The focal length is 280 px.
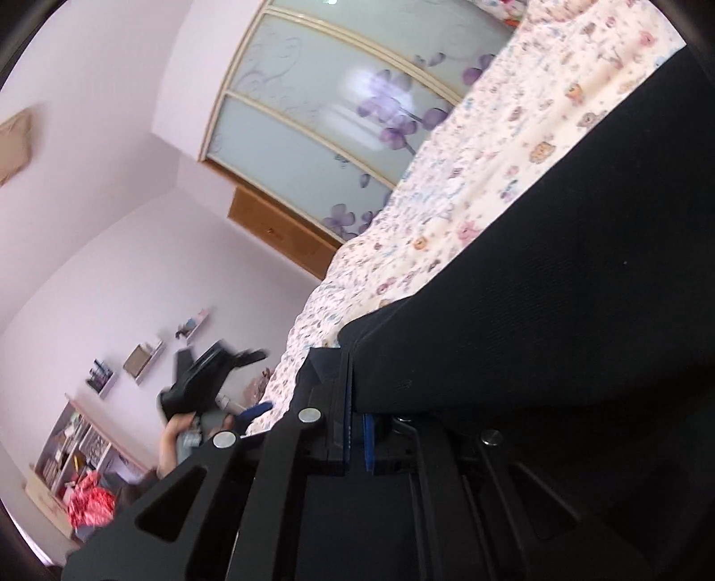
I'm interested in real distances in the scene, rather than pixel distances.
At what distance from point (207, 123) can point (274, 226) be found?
153.9cm

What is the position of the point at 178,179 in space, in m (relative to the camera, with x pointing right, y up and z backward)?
(-2.514, 1.589, -3.078)

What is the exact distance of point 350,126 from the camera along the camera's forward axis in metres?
1.80

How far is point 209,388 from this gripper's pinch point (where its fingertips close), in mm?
272

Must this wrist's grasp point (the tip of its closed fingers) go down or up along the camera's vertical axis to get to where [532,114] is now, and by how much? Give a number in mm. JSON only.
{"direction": "up", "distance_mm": 306}

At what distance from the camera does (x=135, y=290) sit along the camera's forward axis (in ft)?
7.24

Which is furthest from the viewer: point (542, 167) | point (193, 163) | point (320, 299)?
point (193, 163)

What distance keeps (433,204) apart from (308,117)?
1.79m

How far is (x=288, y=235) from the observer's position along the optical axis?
3264 millimetres

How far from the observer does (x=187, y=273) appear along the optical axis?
2.67 m

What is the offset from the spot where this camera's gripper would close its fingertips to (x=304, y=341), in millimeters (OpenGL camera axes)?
(-175, -130, -772)

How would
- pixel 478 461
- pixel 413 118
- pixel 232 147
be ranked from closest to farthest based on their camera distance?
pixel 478 461 < pixel 413 118 < pixel 232 147

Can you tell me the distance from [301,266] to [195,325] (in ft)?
5.25

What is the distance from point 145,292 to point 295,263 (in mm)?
1935

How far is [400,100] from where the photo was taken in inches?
62.08

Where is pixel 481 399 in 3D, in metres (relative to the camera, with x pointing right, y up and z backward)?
(0.042, -0.036, -0.081)

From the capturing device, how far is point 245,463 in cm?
6.9

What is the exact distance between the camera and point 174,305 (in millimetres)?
2405

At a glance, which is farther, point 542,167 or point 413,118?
point 413,118

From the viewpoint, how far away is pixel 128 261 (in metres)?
2.30

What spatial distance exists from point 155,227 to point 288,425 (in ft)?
12.15

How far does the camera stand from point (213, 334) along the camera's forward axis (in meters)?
2.48

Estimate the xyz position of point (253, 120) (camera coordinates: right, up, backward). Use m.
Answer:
(-0.891, 1.475, -1.924)

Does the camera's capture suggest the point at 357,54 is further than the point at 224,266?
No

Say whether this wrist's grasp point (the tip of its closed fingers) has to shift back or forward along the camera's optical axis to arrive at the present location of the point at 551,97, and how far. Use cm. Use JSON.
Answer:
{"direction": "forward", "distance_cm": 11.7}

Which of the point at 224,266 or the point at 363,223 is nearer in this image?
the point at 363,223

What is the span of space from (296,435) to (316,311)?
0.93 metres
